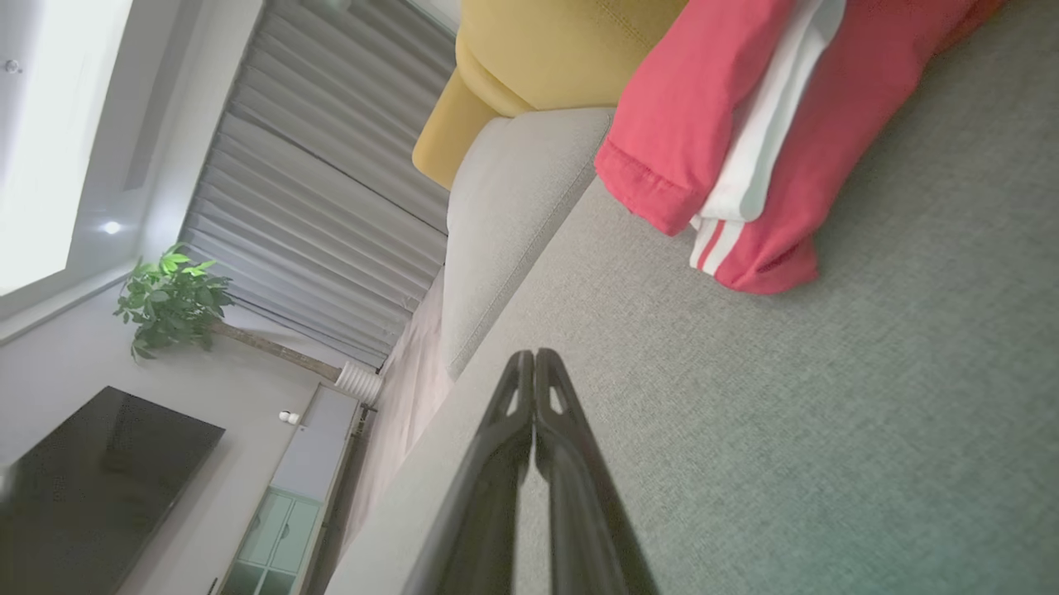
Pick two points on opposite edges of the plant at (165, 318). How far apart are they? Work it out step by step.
Physical size ≈ 76.5 cm
Opposite edges: (147, 358), (192, 264)
Size in pixels = sqrt((192 - 147)^2 + (358 - 264)^2) = 104 px
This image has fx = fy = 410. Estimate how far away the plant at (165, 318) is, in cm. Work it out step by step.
Distance from the camera = focal length * physical size / size in pixels = 410 * 76.5 / 104 = 301.6 cm
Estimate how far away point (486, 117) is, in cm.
261.2
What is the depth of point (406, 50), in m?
3.233
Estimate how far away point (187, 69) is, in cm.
296.5
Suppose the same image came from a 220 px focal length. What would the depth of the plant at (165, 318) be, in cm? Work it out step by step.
Distance from the camera = focal length * physical size / size in pixels = 220 * 76.5 / 104 = 161.8 cm
